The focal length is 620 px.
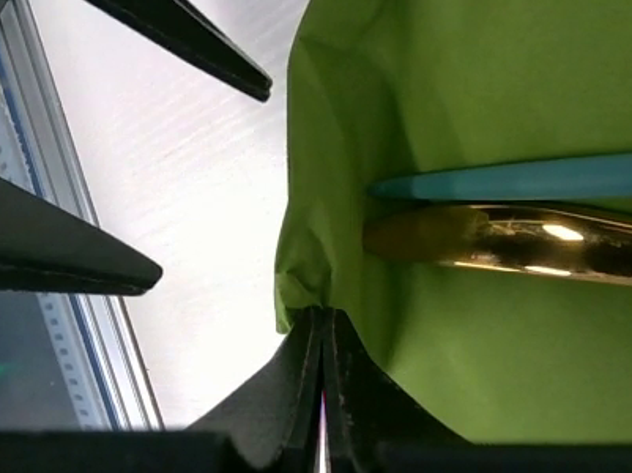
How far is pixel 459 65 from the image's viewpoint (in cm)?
15.1

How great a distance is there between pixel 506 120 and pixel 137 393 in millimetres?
279

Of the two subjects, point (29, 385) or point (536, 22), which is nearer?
point (536, 22)

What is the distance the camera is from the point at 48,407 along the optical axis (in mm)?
484

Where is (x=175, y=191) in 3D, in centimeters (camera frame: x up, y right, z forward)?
(1.9, -6.0, 26.7)

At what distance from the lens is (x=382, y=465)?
0.110 ft

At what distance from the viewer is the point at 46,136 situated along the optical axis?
35.7 centimetres

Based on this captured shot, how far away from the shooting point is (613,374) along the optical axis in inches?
5.55

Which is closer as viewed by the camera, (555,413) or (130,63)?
(555,413)

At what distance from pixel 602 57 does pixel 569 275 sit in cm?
4.7

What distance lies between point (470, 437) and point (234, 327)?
4.59 inches

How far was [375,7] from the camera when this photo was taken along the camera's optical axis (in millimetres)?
161

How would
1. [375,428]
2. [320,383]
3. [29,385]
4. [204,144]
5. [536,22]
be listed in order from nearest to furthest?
[375,428] < [320,383] < [536,22] < [204,144] < [29,385]

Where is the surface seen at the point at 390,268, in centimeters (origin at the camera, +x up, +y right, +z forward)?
(-0.9, 2.1, 17.7)

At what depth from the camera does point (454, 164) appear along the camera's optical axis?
0.16 metres

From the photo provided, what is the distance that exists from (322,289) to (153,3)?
0.07 m

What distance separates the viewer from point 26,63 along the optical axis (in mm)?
352

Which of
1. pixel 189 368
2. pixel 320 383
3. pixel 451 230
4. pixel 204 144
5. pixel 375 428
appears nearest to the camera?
pixel 375 428

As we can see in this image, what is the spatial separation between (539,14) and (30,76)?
12.08 inches

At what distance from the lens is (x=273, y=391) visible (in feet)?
0.30

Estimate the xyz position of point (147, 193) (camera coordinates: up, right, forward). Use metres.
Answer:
(0.020, -0.078, 0.287)

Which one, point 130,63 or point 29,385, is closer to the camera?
point 130,63

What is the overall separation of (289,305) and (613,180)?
2.98 inches
